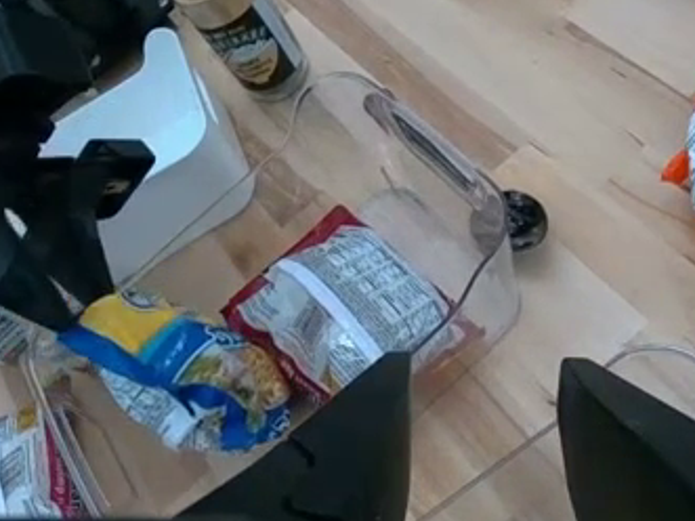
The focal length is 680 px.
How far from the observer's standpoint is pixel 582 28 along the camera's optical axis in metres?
0.49

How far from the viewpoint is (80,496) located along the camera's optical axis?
1.491 ft

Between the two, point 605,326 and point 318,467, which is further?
point 605,326

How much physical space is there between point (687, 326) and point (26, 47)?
1.192 ft

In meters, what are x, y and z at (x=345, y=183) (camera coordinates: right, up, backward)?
(0.000, 0.057, -0.510)

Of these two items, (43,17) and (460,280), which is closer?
(43,17)

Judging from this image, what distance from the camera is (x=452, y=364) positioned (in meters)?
0.41

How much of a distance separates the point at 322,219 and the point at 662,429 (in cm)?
42.3

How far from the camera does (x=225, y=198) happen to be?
522 millimetres

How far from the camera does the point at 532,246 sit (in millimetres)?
406

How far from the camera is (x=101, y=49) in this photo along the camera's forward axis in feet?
2.18

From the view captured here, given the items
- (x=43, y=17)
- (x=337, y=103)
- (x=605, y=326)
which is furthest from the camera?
(x=337, y=103)

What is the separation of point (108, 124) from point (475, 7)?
0.31 meters

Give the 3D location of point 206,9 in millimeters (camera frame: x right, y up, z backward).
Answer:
(-98, 177, -496)

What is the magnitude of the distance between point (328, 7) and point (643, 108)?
0.970ft

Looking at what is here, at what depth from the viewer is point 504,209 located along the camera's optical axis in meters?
0.40

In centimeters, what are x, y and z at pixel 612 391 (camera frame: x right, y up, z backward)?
(3.5, -1.7, -8.5)

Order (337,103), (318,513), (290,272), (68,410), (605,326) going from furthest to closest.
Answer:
1. (337,103)
2. (68,410)
3. (290,272)
4. (605,326)
5. (318,513)

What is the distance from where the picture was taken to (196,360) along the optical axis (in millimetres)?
342

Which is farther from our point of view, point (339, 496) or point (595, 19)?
point (595, 19)

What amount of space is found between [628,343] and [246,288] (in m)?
0.24

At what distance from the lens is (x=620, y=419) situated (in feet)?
0.25

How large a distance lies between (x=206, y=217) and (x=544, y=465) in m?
0.30
